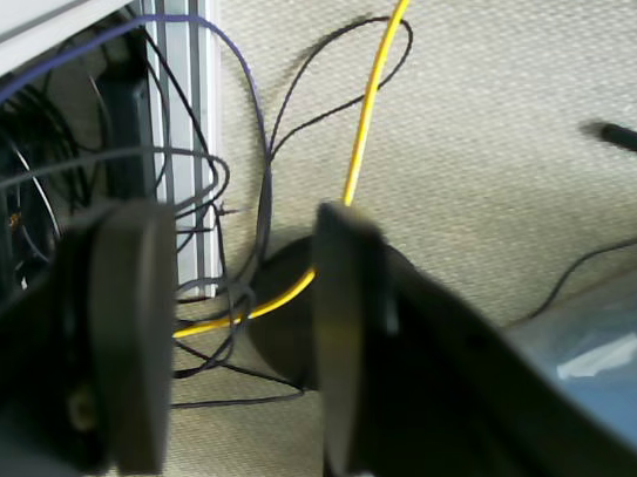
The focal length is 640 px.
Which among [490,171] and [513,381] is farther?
[490,171]

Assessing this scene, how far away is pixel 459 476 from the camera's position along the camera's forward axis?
0.249 feet

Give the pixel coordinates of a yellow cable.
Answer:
(385,49)

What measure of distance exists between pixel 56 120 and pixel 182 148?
0.396 feet

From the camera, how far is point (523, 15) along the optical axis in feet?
1.832

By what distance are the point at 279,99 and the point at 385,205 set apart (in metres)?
0.148

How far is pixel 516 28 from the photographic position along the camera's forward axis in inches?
22.14

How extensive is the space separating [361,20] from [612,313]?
0.362 metres

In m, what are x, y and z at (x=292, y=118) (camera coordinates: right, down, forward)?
(-0.026, -0.109, 0.602)

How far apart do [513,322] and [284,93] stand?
342 millimetres

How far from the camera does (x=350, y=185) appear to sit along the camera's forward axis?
2.024 ft

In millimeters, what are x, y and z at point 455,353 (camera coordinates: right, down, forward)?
(16, 14, 80)

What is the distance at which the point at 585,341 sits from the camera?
2.107ft

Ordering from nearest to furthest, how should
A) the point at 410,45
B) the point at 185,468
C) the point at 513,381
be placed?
the point at 513,381
the point at 410,45
the point at 185,468

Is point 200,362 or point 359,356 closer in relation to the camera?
point 359,356

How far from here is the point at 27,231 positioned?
0.576m

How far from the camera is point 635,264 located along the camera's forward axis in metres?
0.663

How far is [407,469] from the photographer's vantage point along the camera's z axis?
0.088 meters
